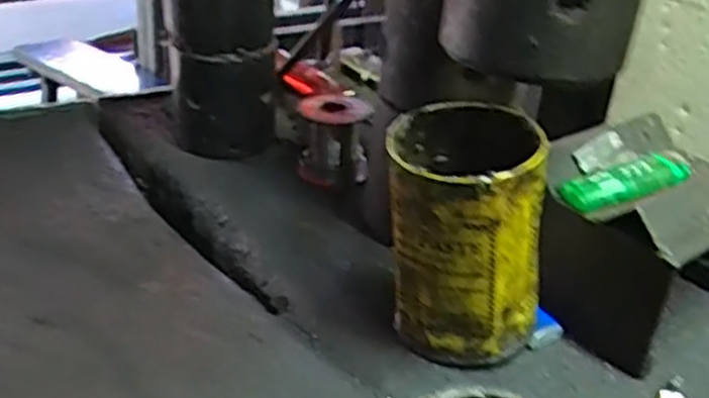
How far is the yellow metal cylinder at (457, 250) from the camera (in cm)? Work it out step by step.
Edge pixels: (467, 101), (467, 366)
True size ≈ 13.6 cm
Apparent size = 366 - 101 = 265 px
Focal length ≈ 760 px
Distance = focal length × true size / apparent size = 760 × 13.6 / 265 = 39.0 cm
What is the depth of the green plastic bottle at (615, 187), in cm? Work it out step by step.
Edge pixels: (564, 202), (686, 162)
True size ≈ 6.9 cm
Apparent size = √((686 - 564)² + (202 - 162)²) = 128 px
Distance = focal length × true size / apparent size = 760 × 6.9 / 128 = 41.0 cm
